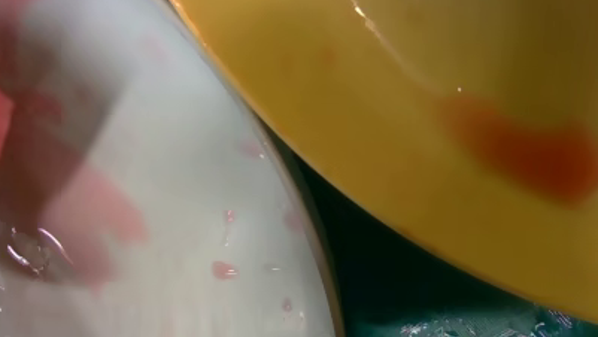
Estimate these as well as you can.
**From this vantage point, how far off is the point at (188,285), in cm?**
11.8 centimetres.

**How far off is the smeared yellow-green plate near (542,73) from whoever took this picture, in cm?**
7.7 centimetres.

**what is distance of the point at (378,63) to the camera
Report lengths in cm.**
8.5 centimetres.

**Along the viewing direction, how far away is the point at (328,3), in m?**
0.084 metres.

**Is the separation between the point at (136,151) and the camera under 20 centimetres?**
Yes.

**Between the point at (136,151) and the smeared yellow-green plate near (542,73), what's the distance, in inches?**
3.3 inches.

